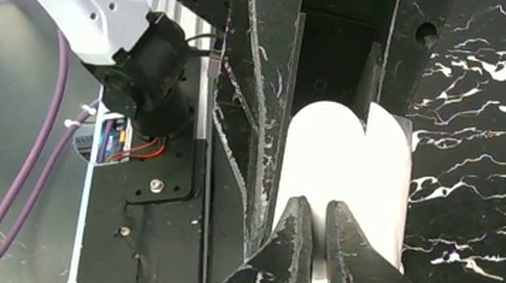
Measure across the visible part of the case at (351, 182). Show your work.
Physical size: about 3.8 cm
Endpoints: (281, 176), (408, 188)
Size in pixels = sqrt((408 - 281)^2 + (188 - 176)^2) = 128 px
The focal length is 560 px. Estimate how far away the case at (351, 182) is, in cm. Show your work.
Distance from the camera = focal length * physical size / size in pixels = 560 * 3.8 / 128 = 16.6 cm
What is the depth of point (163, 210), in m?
0.560
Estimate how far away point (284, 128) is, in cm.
17.3
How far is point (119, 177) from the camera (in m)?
0.582
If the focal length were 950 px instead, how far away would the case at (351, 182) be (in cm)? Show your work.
Distance from the camera = focal length * physical size / size in pixels = 950 * 3.8 / 128 = 28.2 cm
